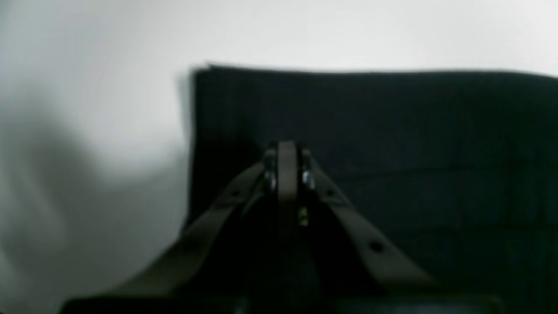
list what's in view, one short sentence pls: A dark, fabric-like item on a pale surface, with black gripper fingers at the bottom.
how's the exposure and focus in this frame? dark subject, soft and blurry
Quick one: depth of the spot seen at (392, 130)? Around 16.9 centimetres
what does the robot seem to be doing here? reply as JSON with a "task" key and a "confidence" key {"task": "handling or folding a dark piece of fabric", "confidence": "low"}
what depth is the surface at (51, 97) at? Around 18.5 centimetres
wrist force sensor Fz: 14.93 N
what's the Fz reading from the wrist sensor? 14.93 N
